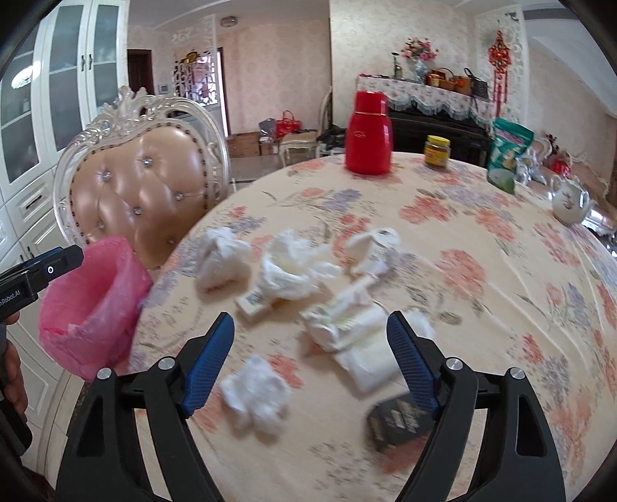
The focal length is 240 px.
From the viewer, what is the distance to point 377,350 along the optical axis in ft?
0.642

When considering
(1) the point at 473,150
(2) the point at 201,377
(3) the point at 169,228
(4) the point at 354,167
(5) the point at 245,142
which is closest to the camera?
(2) the point at 201,377

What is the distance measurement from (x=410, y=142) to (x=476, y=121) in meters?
0.902

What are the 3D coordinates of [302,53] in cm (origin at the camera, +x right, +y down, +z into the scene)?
(-12.6, -321.3, 279.1)

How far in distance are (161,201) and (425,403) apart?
0.638 m

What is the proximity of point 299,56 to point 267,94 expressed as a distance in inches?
33.70

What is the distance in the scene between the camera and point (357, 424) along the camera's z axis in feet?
0.529

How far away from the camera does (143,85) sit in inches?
74.52

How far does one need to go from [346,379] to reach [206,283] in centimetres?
19.8

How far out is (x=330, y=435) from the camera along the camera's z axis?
15.5 cm

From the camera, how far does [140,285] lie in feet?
0.988

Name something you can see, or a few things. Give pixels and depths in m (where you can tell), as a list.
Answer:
- bin (93,305)
- table (482,270): 0.302 m
- white trash (293,267): 0.261 m
- white wad (255,392): 0.155 m

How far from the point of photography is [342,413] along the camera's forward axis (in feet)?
0.560

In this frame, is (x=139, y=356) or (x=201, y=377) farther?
(x=139, y=356)

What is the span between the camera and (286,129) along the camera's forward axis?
3.427 meters

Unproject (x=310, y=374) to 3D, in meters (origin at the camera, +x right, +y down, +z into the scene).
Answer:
(0.000, 0.112, 0.204)

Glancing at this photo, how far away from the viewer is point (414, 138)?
77.88 inches

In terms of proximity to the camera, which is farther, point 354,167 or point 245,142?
point 245,142
